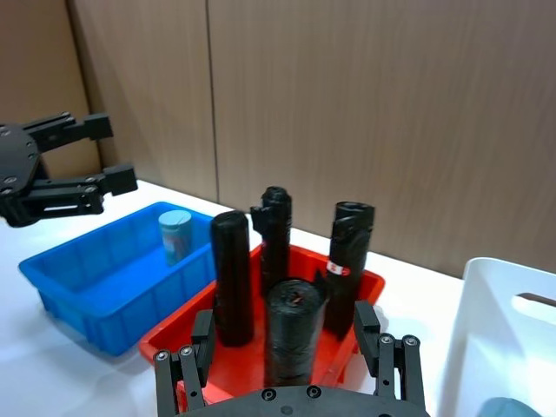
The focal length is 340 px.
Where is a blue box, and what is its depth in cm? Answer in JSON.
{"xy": [109, 282], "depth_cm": 50.2}
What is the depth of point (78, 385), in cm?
35.8
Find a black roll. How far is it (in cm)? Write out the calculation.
Position in the image: (228, 226)
Opposite edges: (216, 279), (249, 277)
Apparent size = sqrt((249 - 216)**2 + (279 - 277)**2) = 33 px
Real size ~ 3.5 cm
Distance = focal length * real size / apparent size = 340 * 3.5 / 33 = 36.1 cm
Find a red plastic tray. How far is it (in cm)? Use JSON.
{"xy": [236, 373], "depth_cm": 37.4}
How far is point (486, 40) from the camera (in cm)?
41.1
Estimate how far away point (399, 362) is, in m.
0.133
